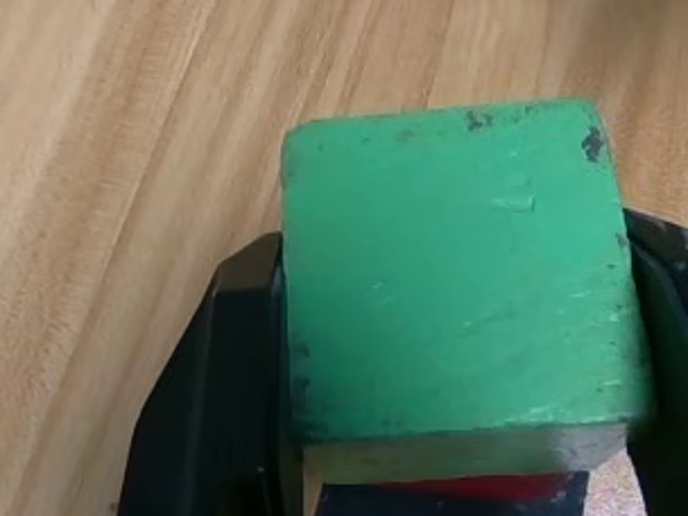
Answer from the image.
[request] Please determine whether pixel column 270, row 93 is closer to the camera than pixel column 322, row 419. Format: JSON
[reply] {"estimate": false}
[request] Please determine whether the green block located at column 460, row 270 is closer to the camera than pixel column 98, row 14. Format: JSON
[reply] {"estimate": true}
[request] Please determine whether pixel column 652, row 349 is closer to the camera than pixel column 150, row 238. Format: JSON
[reply] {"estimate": true}
[request] Please determine whether pixel column 603, row 41 is closer to the camera than pixel column 327, row 139. Format: JSON
[reply] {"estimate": false}
[request] What distance is there between pixel column 322, row 419 and the green block located at column 460, row 270 (centimeters)? Format: JSON
[reply] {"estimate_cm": 2.4}
[request] I need the actual distance from pixel column 150, row 238 to pixel column 327, row 139, not the on-screen one. (Unit: centimeters) Format: JSON
[reply] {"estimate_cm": 9.2}
